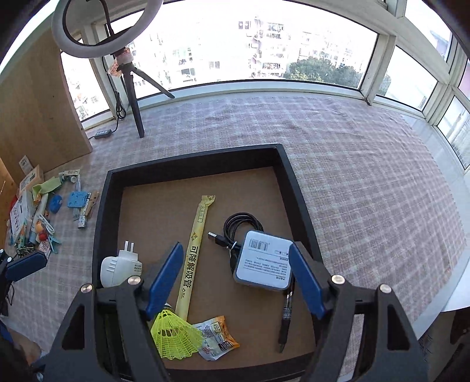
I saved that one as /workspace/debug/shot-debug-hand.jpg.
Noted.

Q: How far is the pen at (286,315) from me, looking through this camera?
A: 19.4cm.
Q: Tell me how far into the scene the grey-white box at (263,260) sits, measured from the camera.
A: 19.9cm.
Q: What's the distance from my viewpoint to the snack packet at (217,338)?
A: 17.6cm.
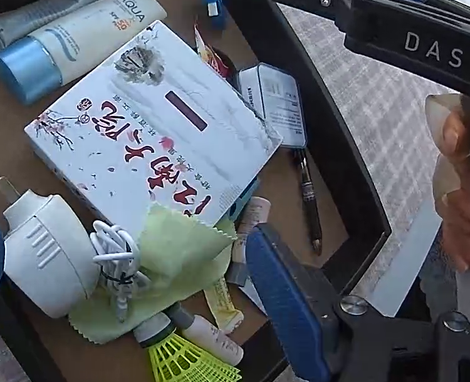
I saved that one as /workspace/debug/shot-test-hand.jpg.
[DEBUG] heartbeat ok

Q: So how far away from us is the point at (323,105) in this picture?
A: 33.6cm.
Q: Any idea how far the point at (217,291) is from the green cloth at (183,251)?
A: 6.2cm.
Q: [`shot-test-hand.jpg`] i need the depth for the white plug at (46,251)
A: 16.8cm.
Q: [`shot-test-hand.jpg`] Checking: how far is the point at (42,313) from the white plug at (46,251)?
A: 5.4cm.
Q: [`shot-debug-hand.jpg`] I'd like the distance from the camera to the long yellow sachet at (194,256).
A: 23.5cm.
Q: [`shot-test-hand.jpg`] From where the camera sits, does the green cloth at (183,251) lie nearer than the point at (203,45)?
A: Yes.
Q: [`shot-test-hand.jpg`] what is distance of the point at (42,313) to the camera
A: 19.5cm.
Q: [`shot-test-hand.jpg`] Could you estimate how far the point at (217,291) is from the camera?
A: 26.5cm.
